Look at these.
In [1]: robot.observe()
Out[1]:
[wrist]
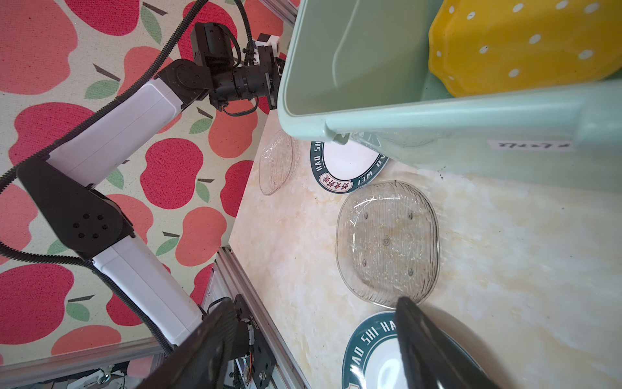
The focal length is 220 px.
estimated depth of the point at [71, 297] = 531mm
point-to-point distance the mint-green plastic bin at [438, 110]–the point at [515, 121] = 24mm
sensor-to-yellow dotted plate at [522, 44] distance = 215mm
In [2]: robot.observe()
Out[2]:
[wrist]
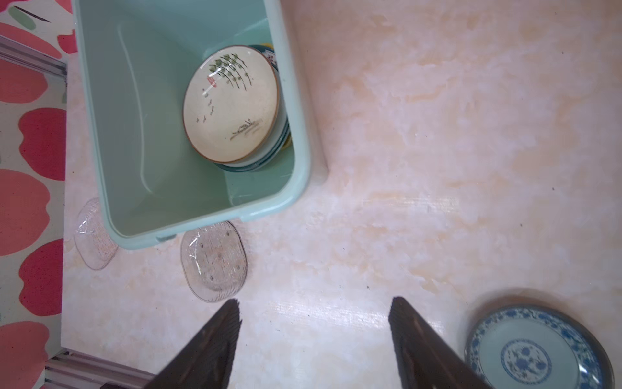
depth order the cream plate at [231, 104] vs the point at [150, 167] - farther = the cream plate at [231, 104]
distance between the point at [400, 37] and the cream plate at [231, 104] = 290mm
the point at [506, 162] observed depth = 301mm
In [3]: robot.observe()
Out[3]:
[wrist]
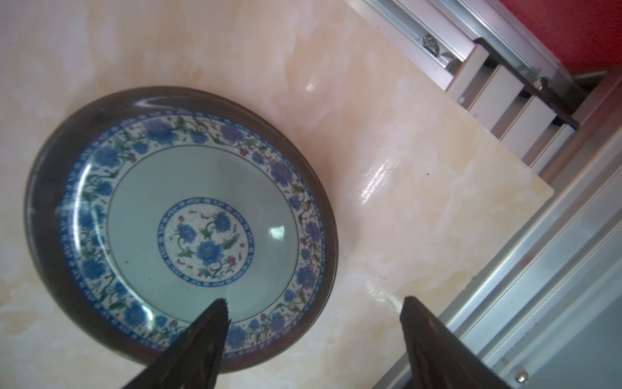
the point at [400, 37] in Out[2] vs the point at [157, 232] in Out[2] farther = the point at [400, 37] in Out[2]
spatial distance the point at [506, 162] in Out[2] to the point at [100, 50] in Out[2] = 552mm
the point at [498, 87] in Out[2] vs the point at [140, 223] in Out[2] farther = the point at [498, 87] in Out[2]
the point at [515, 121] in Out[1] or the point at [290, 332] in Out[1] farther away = the point at [290, 332] in Out[1]
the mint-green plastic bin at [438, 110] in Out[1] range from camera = 84mm
